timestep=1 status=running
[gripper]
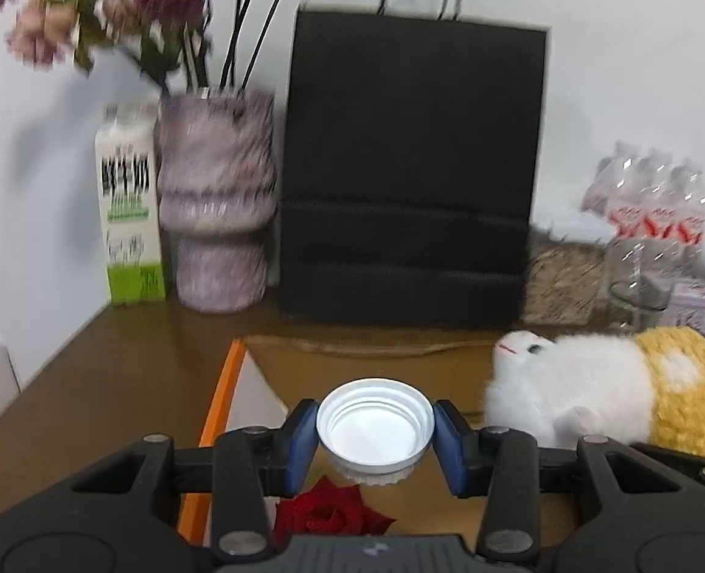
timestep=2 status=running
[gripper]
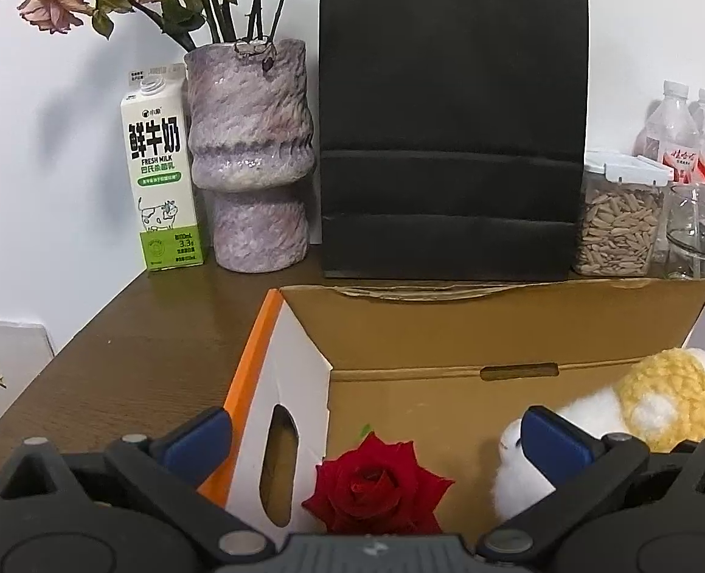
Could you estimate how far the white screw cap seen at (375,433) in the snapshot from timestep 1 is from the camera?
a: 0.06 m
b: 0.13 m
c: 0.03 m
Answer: b: 0.13 m
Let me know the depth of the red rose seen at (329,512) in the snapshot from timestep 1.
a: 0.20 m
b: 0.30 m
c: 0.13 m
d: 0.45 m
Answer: a: 0.20 m
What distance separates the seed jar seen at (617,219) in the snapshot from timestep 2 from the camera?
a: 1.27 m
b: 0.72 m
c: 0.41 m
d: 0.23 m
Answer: c: 0.41 m
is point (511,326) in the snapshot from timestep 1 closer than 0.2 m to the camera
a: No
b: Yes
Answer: a: No
